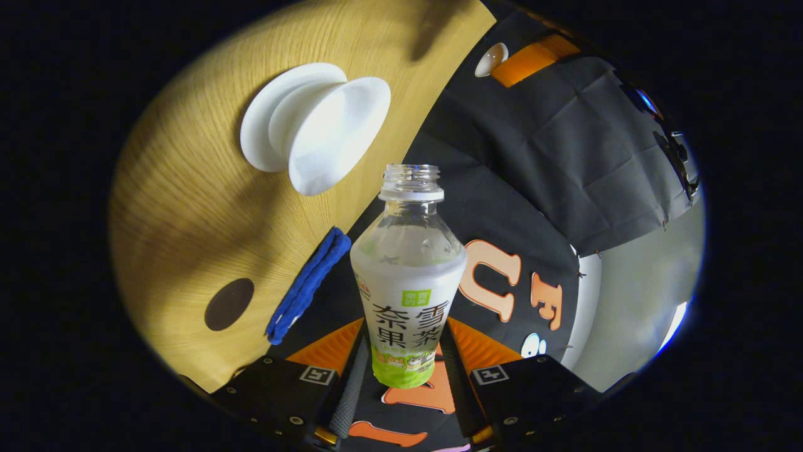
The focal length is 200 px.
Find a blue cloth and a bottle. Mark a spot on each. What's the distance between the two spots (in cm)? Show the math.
Blue cloth: at (335, 243), depth ~ 43.1 cm
Bottle: at (408, 252), depth ~ 7.9 cm
Difference across the image ~ 15.6 cm
Depth difference = 43.1 - 7.9 = 35.2 cm
Straight-line distance = sqrt(difference across the image**2 + depth difference**2) = sqrt(15.6**2 + 35.2**2) = 38.5 cm
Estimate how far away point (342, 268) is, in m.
0.526
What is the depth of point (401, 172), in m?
0.082
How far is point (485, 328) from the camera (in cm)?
59.0
